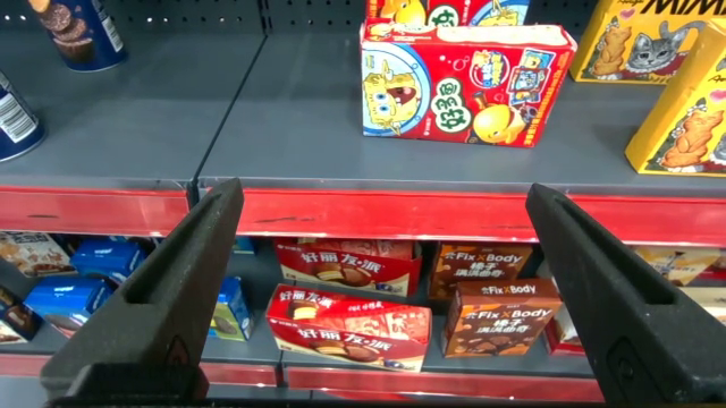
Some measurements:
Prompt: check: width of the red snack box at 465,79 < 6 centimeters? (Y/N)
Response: N

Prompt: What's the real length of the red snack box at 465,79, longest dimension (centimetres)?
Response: About 16.0 centimeters

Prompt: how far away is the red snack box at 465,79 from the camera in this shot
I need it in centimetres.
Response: About 30.2 centimeters

